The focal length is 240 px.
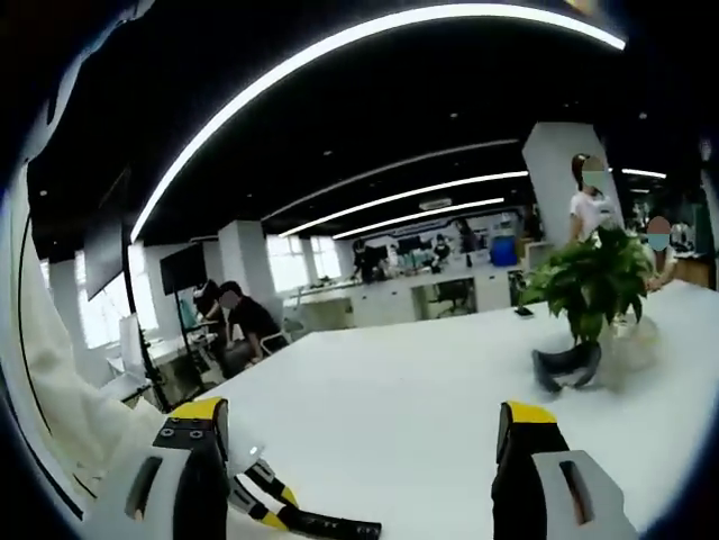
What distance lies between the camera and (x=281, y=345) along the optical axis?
86.81 inches

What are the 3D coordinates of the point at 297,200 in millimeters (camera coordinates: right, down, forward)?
(-1033, -1460, 3570)

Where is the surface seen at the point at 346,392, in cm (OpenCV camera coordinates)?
(-3.9, 28.2, 61.8)

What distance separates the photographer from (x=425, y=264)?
3916 mm

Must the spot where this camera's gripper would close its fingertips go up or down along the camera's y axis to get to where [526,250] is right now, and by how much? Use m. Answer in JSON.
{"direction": "up", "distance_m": 0.474}

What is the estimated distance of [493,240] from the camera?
2580 millimetres

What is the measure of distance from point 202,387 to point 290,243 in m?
3.228

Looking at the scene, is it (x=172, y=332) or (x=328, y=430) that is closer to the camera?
(x=328, y=430)

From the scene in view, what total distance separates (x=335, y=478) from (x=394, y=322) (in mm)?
2494

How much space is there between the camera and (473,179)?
338.6 centimetres

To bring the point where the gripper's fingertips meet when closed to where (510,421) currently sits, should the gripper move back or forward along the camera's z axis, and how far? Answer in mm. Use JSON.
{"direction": "back", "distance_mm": 52}

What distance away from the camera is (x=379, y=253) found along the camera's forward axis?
403.0cm

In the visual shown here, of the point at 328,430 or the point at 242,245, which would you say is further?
the point at 242,245

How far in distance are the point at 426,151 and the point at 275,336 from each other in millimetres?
2962

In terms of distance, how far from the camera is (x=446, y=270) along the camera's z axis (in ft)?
10.209

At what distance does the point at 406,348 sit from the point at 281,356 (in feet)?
1.918

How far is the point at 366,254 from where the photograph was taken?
391.2 cm

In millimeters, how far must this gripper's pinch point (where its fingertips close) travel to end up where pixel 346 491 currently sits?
302

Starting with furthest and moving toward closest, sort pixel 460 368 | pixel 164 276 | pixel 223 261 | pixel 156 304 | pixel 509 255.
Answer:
1. pixel 223 261
2. pixel 156 304
3. pixel 509 255
4. pixel 164 276
5. pixel 460 368

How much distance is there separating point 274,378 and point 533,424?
0.871 meters

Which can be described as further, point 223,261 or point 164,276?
point 223,261

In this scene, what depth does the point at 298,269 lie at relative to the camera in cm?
437.0

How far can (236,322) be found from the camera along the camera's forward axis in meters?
2.108

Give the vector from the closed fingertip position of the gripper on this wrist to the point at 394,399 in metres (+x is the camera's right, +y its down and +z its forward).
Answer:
(0.072, 0.211, 0.404)

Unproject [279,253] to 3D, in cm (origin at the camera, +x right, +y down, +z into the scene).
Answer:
(-152.0, -68.9, 421.1)

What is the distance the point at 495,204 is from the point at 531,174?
55.19 inches

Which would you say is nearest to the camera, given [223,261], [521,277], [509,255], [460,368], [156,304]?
[460,368]
